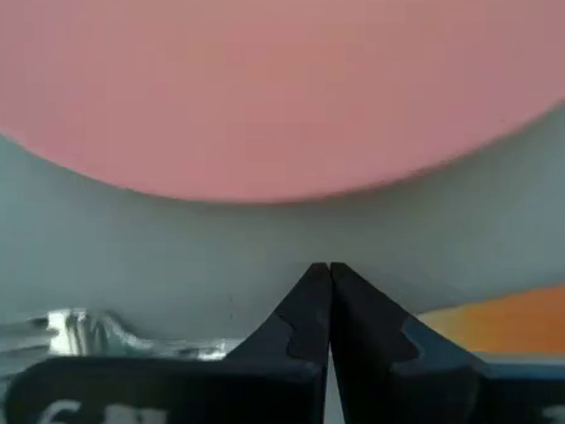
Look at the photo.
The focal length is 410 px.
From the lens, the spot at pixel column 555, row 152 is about 4.2 inches away.
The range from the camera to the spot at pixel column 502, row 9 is 3.9 inches.
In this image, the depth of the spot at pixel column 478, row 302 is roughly 4.2 inches.
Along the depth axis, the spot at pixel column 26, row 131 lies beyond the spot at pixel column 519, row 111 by 0.9 inches.
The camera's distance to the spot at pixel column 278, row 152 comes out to 3.9 inches.
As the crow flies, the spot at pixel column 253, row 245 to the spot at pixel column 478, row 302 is 2.5 inches.
